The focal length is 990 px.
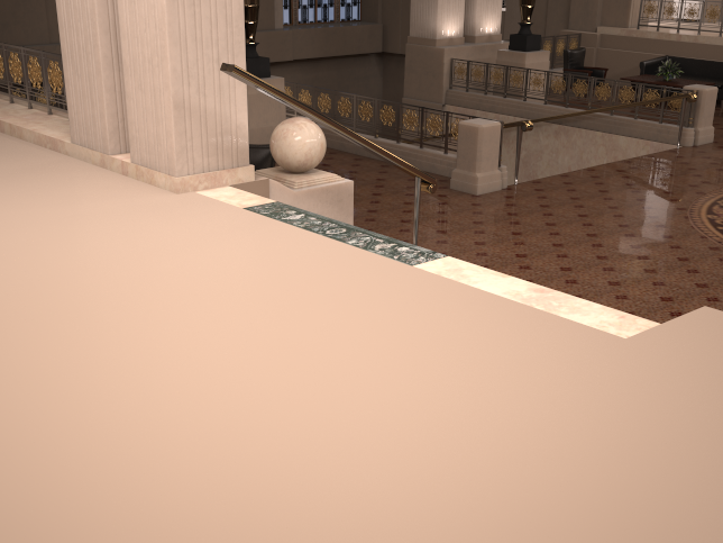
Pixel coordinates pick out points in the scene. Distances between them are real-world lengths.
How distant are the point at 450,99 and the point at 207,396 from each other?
48.2ft

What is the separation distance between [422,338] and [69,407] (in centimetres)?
179

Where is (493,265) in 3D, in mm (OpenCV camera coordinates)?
(1245, -46, 9418)

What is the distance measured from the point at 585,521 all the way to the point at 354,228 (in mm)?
3837

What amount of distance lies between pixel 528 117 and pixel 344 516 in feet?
47.4

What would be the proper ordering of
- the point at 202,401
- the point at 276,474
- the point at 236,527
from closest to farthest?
the point at 236,527
the point at 276,474
the point at 202,401

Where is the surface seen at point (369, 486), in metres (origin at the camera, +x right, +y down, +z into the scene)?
(0.03, 0.80, 3.63)

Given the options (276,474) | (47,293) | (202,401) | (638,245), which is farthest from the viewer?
(638,245)

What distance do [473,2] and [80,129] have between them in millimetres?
11672

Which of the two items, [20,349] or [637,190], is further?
[637,190]

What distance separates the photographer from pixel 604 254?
9.81m

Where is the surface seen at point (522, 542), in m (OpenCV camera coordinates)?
(0.55, 0.92, 3.29)

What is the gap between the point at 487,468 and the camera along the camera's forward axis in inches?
149

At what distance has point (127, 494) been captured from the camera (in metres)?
3.55

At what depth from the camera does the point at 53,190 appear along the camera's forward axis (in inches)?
311

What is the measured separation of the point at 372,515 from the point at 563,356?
1.75 meters

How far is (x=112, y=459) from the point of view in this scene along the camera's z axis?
3.80 meters

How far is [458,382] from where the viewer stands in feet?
14.9

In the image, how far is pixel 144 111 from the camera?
7985mm

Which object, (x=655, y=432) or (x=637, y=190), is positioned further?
(x=637, y=190)

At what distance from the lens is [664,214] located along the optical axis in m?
11.3

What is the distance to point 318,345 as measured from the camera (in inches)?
194

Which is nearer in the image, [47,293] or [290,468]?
[290,468]
